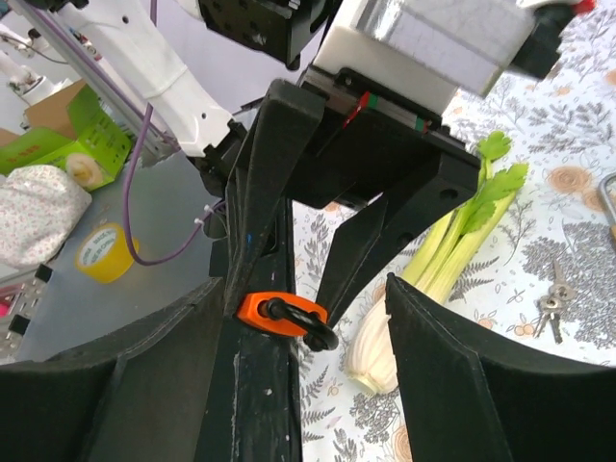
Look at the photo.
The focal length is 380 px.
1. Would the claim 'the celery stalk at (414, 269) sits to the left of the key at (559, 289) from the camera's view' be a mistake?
no
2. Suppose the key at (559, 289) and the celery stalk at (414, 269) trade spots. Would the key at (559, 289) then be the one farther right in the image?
no
